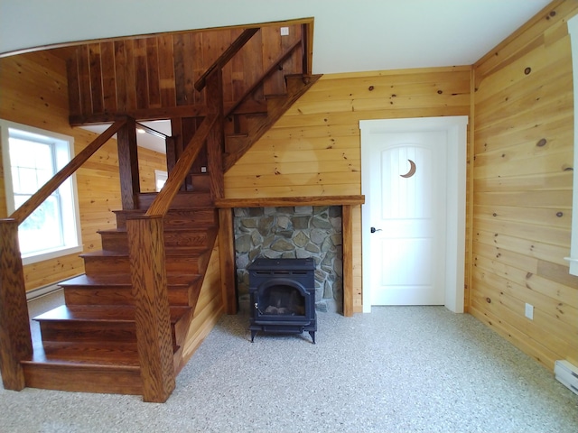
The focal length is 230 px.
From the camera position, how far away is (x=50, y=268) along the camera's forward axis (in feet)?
10.4

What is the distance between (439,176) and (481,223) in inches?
23.9

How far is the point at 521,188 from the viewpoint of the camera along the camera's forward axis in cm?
180

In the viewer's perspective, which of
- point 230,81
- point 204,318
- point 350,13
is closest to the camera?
point 350,13

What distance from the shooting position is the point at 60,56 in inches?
128

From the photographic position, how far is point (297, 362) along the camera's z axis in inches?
71.4

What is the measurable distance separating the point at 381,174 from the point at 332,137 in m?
0.67

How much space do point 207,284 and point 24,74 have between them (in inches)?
141

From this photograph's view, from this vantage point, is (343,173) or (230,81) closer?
(343,173)

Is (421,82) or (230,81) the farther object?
(230,81)

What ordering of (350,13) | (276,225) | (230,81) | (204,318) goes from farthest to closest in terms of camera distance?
(230,81) → (276,225) → (204,318) → (350,13)

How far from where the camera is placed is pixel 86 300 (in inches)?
76.8

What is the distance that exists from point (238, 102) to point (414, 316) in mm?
3126

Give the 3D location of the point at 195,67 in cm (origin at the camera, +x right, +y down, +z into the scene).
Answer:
(-126, -202, 316)

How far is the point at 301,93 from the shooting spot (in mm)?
2396

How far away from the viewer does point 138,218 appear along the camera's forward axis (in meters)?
1.38

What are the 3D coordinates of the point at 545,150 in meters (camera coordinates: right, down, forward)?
(1.79, -0.46, 1.63)

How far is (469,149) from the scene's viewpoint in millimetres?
2303

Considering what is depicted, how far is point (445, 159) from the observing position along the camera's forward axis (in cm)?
245

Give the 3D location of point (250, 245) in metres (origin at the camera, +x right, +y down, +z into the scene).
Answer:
(-0.43, 0.33, 2.61)

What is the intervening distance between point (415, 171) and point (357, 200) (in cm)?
81

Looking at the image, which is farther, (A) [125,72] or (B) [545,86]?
(A) [125,72]

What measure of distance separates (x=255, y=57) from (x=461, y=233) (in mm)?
3228
